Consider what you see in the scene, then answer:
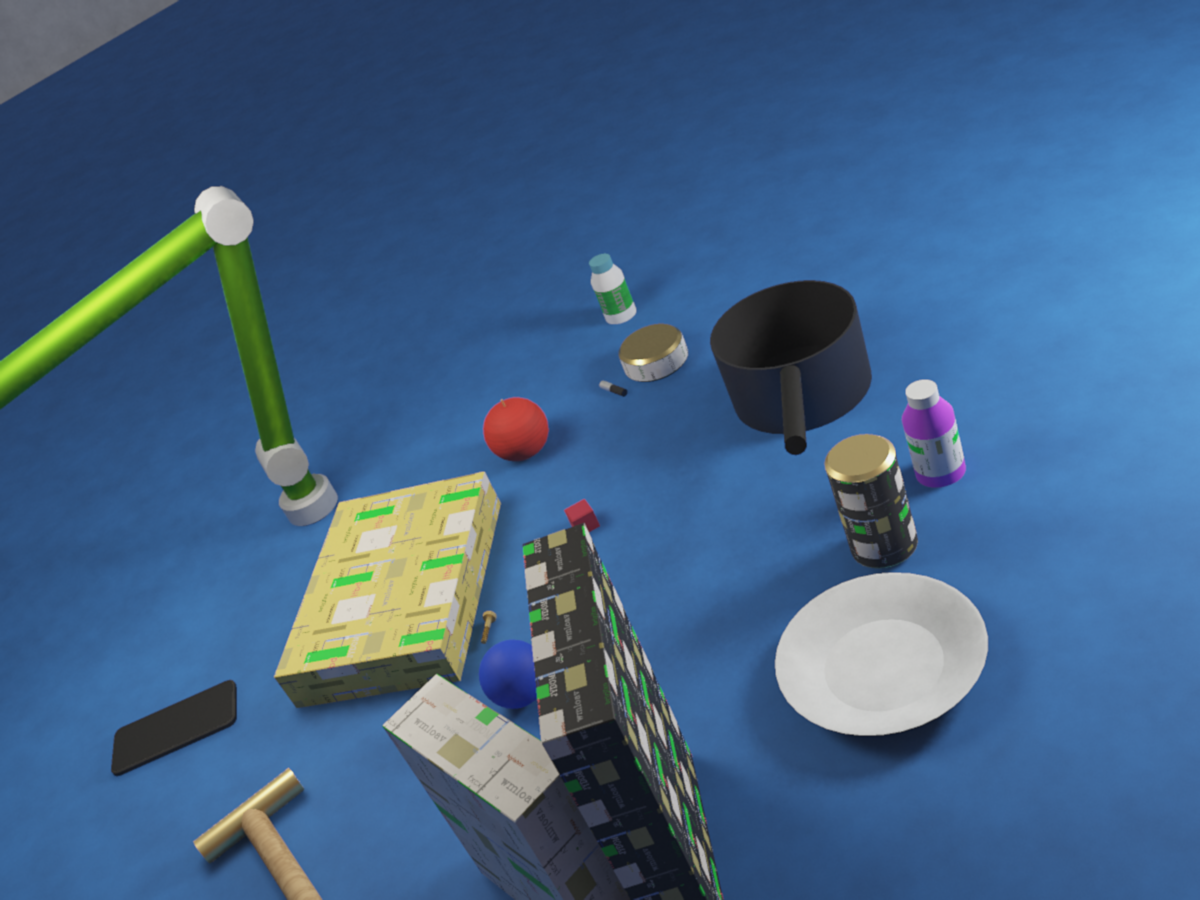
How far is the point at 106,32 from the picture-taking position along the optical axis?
4.226m

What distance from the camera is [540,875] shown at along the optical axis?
0.952m

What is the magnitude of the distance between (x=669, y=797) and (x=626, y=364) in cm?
78.3

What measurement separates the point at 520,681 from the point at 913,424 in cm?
45.9

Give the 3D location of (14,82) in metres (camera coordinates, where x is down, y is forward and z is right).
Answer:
(-1.160, 4.072, -1.847)

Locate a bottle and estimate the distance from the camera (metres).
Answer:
(932, 436), 1.271 metres

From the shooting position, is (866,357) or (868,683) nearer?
(868,683)

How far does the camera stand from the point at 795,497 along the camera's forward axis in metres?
1.373

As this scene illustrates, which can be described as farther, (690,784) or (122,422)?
(122,422)

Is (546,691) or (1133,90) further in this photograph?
(1133,90)

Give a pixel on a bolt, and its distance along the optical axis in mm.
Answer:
(488, 619), 1372 mm

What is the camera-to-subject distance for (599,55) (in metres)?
2.599

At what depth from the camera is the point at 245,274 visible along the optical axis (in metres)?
1.480

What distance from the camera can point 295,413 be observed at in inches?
74.07

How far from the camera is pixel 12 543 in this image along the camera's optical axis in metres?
1.866

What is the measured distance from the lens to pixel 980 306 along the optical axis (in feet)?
4.999

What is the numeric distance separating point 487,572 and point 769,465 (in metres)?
0.337

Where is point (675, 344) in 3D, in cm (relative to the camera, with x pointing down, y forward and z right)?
(-13.2, 161.9, 9.5)

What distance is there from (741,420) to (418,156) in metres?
1.246
